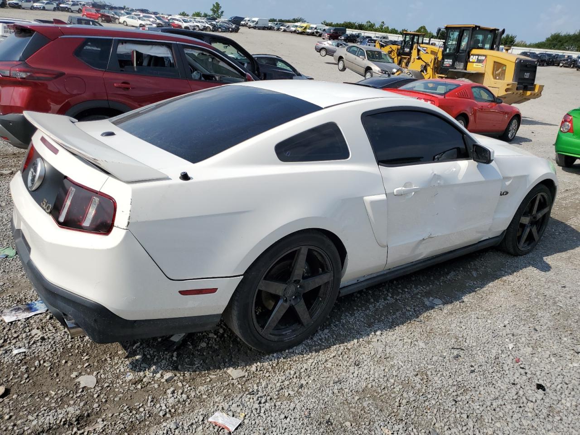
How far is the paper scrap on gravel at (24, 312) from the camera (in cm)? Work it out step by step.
Opposite edges: (1, 317), (45, 306)
True span ≈ 30.2 cm
Span in the image = √((45 − 1)² + (317 − 306)²) = 45 px
Focal length ≈ 480 px
Depth = focal length × true span ÷ span in the image = 480 × 30.2 ÷ 45 = 322.1 cm
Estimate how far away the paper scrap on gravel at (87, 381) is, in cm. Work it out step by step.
Opposite edges: (75, 381), (96, 382)
True span ≈ 11.6 cm
Span in the image = √((96 − 75)² + (382 − 381)²) = 21 px
Depth = focal length × true span ÷ span in the image = 480 × 11.6 ÷ 21 = 265.1 cm
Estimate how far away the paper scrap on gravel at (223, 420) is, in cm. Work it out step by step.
Opposite edges: (212, 415), (237, 427)
True span ≈ 14.2 cm
Span in the image = √((237 − 212)² + (427 − 415)²) = 28 px
Depth = focal length × true span ÷ span in the image = 480 × 14.2 ÷ 28 = 243.4 cm
